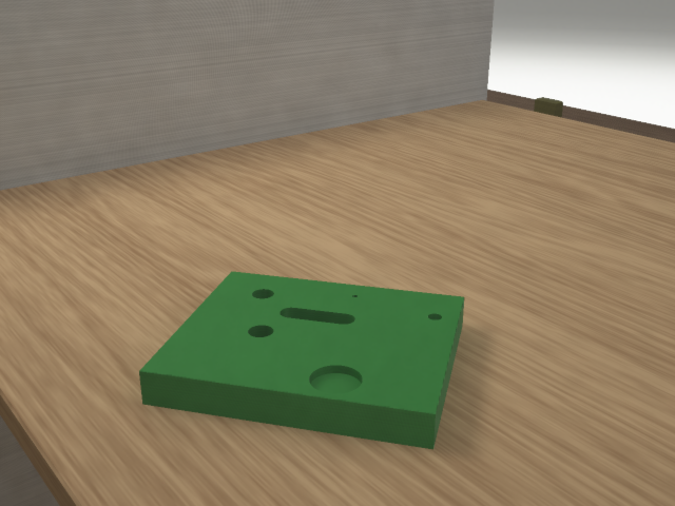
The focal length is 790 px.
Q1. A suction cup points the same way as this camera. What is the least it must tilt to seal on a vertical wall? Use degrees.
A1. 23

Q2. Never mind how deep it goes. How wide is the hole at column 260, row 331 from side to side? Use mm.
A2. 20

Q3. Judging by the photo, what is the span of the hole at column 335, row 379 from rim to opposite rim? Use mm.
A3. 37

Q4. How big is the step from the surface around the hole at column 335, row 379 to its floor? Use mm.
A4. 7

